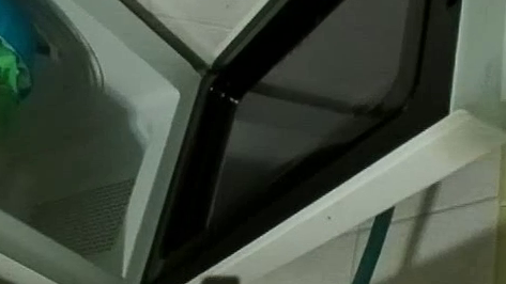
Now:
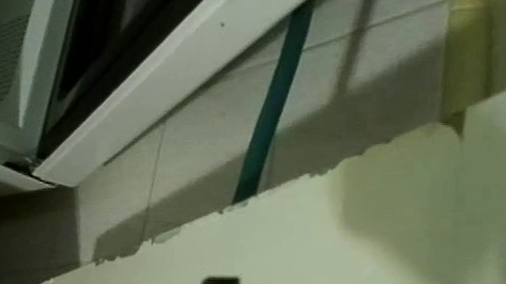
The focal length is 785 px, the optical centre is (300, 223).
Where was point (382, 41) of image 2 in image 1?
[442, 225]
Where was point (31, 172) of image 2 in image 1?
out of view
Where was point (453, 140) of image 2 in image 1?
out of view
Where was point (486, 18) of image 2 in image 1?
out of view
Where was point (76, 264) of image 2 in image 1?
out of view
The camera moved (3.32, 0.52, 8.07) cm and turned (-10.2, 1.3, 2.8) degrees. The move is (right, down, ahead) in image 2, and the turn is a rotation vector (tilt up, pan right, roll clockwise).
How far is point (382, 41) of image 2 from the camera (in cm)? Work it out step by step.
In image 1: (442, 225)
Lens distortion: small
With the camera's turn undone = (442, 225) rotated by (10.2, -1.3, -2.8) degrees = (422, 77)
Shift in x = 422 - 382 = 40 px
Pixels from centre = 422 - 300 = 122 px
Depth = (focal length * move right - pixels from centre * move ahead) / shift = (785 * 3.32 - 122 * 8.07) / 40 = (2606.2 - 984.54) / 40 = 1621.66 / 40 = 40.5 cm
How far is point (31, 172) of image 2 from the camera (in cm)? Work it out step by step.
In image 1: out of view, so can't triangulate
Depth ≈ 50.3 cm
